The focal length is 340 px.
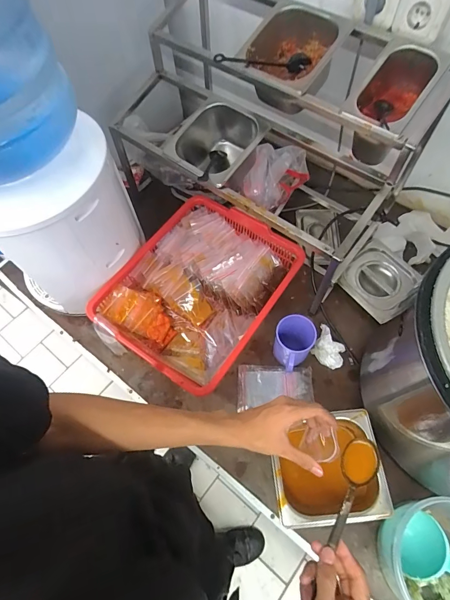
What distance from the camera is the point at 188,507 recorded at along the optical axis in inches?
18.71

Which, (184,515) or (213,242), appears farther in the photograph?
(213,242)

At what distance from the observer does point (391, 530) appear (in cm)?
53.7

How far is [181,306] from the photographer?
77.8cm

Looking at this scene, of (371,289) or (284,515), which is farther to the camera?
(371,289)

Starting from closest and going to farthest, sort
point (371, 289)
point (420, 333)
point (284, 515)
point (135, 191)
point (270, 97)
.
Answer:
point (420, 333), point (284, 515), point (270, 97), point (371, 289), point (135, 191)

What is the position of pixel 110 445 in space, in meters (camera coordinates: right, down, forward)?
(-0.145, 0.184, 0.436)

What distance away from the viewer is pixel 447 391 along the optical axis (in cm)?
39.3

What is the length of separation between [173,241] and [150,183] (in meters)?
0.255

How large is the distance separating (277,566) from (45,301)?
1173 mm

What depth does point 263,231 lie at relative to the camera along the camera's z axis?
30.83 inches

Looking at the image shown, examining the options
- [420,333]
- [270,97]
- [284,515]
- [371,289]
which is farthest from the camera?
[371,289]

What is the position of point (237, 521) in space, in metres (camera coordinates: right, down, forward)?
(0.047, 0.827, 1.272)

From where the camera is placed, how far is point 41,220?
53.3 centimetres

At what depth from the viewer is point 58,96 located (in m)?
0.463

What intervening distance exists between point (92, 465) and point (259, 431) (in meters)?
0.215

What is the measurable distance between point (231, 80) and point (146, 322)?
75.5 cm

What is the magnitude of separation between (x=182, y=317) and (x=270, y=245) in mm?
263

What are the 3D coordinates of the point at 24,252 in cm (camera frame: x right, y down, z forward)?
(-33.2, -7.8, 57.7)

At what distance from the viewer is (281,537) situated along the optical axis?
1.227 meters

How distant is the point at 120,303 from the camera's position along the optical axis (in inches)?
29.18

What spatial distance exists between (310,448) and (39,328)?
1.625 meters
